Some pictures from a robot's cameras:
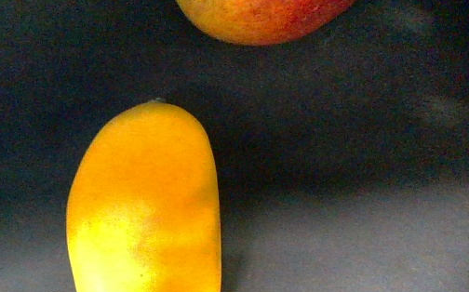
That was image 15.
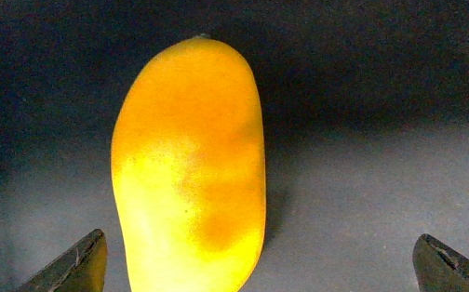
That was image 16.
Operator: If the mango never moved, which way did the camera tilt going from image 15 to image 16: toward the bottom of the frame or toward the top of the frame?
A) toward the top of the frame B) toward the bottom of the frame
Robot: B
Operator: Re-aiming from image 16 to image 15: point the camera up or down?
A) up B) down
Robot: A
